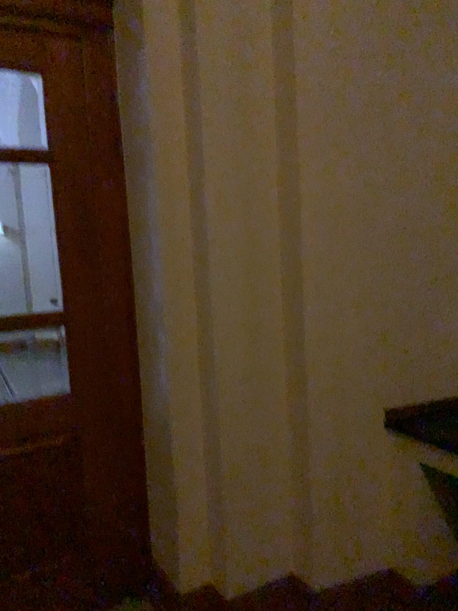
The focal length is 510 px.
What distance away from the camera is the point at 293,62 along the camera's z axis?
2010mm

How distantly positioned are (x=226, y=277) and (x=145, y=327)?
467 millimetres

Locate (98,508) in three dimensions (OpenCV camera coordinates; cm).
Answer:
(-62, 99, 239)

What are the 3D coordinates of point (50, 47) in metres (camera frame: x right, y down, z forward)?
(-0.76, -1.07, 2.15)

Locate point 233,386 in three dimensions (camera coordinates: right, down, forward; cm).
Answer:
(2, 36, 208)

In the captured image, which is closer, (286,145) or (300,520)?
(286,145)

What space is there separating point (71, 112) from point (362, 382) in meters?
1.73

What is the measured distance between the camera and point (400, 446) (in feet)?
7.05

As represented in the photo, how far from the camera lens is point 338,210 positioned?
2.09 meters

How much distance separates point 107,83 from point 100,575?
2289mm

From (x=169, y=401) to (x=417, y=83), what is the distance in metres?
1.74

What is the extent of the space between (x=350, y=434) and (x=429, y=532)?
522 mm

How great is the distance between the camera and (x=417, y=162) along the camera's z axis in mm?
2203

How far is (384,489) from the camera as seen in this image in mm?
2250

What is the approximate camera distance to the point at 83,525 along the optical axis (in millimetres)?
2365

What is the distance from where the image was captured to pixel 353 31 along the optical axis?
2055 mm

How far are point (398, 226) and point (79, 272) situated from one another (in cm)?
143

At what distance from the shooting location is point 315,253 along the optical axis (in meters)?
2.06

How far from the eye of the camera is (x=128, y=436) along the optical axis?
2.41m

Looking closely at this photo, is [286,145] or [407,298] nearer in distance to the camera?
[286,145]

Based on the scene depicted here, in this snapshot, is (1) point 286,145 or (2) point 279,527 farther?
(2) point 279,527
